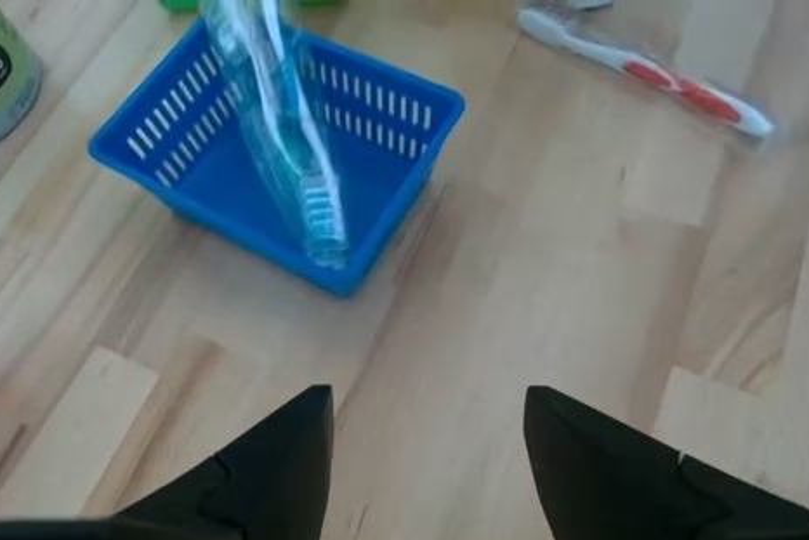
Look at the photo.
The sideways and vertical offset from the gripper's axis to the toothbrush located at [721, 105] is eighteen centimetres to the right and six centimetres up.
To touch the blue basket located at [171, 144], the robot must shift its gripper thirteen centimetres to the left, four centimetres up and twenty-three centimetres forward.
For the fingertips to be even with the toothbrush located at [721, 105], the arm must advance twenty-four centimetres.
